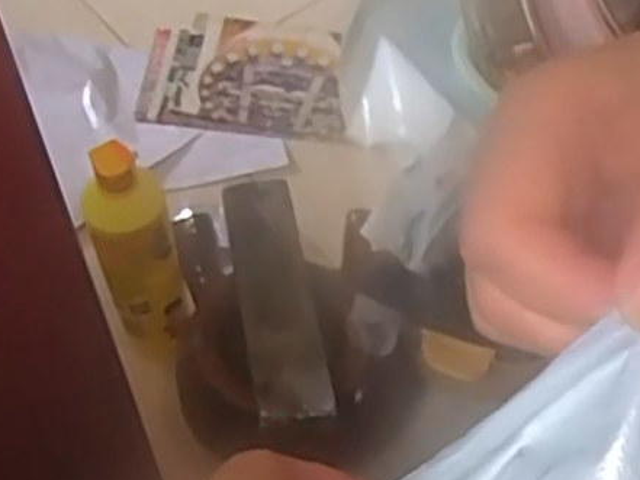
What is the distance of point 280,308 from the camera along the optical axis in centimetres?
65.4

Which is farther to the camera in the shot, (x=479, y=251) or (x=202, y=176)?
(x=202, y=176)

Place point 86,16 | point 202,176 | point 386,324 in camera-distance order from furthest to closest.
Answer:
point 86,16
point 202,176
point 386,324

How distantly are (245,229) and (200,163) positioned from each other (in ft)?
0.802

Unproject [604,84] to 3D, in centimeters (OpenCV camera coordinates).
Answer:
(6.3, -3.4, 21.3)

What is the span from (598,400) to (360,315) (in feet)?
1.421

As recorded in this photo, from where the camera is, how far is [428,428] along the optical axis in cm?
79.4

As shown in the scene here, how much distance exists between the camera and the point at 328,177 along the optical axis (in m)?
0.894

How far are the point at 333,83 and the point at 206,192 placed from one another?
184 millimetres

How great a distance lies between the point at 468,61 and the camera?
0.852 meters

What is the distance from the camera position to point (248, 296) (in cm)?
64.9

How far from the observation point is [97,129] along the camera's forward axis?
3.067 feet

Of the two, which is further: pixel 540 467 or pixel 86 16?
pixel 86 16

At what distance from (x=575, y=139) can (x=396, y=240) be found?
19.55 inches

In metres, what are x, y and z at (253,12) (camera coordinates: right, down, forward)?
(-0.073, -0.244, 1.022)

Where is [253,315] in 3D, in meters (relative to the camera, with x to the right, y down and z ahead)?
(-0.047, 0.052, 0.641)

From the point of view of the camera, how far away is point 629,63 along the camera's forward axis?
0.215 metres

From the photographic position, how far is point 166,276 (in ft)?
2.336

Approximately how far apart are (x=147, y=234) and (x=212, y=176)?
0.827ft

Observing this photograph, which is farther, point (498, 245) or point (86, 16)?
point (86, 16)

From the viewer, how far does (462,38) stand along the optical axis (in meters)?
0.855

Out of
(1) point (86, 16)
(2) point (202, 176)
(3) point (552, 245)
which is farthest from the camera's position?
(1) point (86, 16)

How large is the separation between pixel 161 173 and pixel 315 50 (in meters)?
0.216
